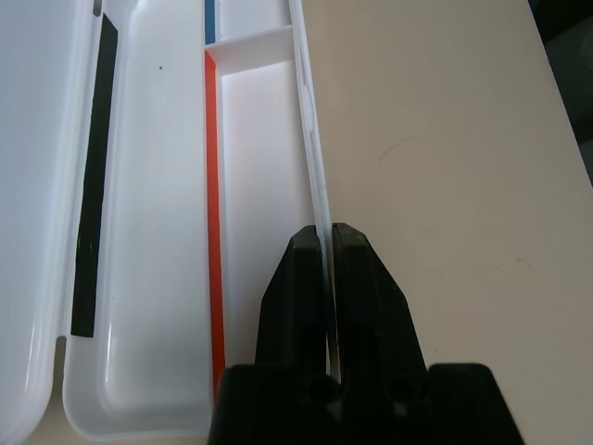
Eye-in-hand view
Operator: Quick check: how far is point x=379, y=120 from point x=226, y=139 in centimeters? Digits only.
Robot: 6.5
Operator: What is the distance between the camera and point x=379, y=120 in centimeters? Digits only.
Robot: 15.4
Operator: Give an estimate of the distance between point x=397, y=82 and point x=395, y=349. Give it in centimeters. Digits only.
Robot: 12.6
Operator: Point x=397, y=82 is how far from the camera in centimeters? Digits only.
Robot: 15.9
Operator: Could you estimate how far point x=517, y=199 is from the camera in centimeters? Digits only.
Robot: 13.8
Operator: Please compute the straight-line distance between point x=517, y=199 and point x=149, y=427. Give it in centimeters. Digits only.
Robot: 15.0
